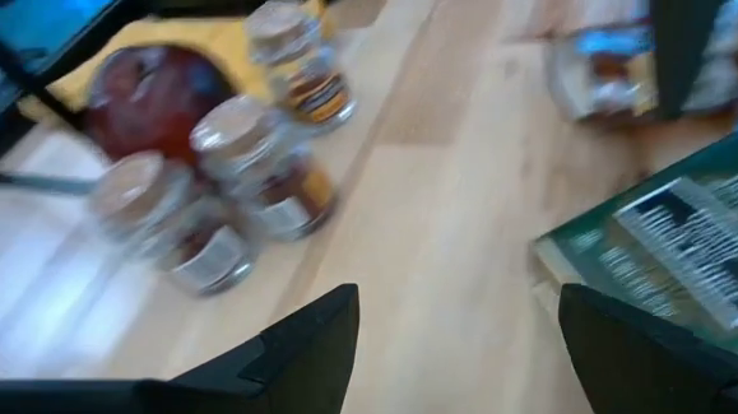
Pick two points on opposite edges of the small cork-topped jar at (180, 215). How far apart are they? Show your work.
True size ≈ 3.3 cm
Edge pixels: (152, 259), (199, 188)
Size in pixels = sqrt((199 - 152)^2 + (259 - 188)^2) = 85 px
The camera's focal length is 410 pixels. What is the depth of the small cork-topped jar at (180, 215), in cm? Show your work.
Distance from the camera = focal length * true size / size in pixels = 410 * 3.3 / 85 = 15.9 cm
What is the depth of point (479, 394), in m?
0.138
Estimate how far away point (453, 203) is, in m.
0.184
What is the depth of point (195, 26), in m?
0.327
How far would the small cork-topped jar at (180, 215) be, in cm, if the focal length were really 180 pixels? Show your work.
Distance from the camera = focal length * true size / size in pixels = 180 * 3.3 / 85 = 7.0 cm
